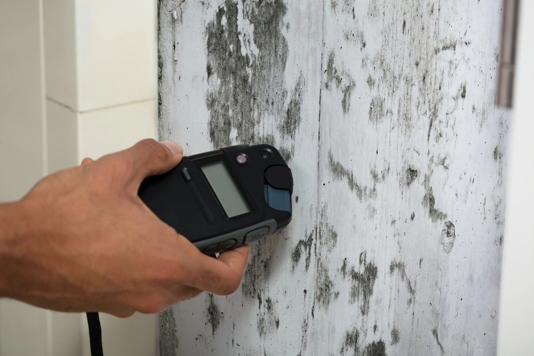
Estimate how far the black handheld device at [223, 196] lies from pixel [337, 145] in the physical scene. Use inches. Reply in plain English.
Straight line: 4.0 inches.

How far off is pixel [162, 240] from whoever took this picture in inches? Reply in plain English.
Looks like 15.2 inches.

Which of pixel [4, 161] or the black handheld device at [223, 196] is the shorter distance from the camera? Reply in plain English.
The black handheld device at [223, 196] is in front.

Straight-line distance, pixel [321, 293] to the gray plastic trim at [237, 235] in inches? Reply in plain English.
roughly 4.1 inches

How far back from the lens is pixel [321, 293] in inches? Reply in plain English.
Depth: 19.5 inches.

Distance of the gray plastic trim at [237, 235] from the lens in inches? Reply in plain English.
I'd say 17.1 inches.

How far is pixel [4, 161] to pixel [162, 240] in inches? Reply in plain English.
9.3 inches

How far from the camera would you say pixel [337, 145] is in inches? Reply in plain English.
Roughly 18.7 inches from the viewpoint.

